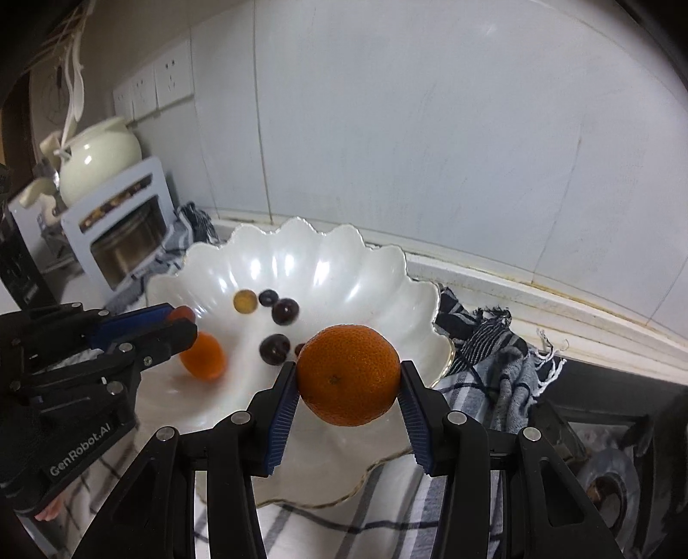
the white scalloped bowl located at x=335, y=266 range from camera:
11.4 inches.
the small orange fruit located at x=204, y=356 vs the large orange located at x=348, y=373 farther:
The small orange fruit.
range to the checked cloth located at x=494, y=365:
8.4 inches.
lens-to-metal pot located at x=124, y=232 distance:
10.9 inches.
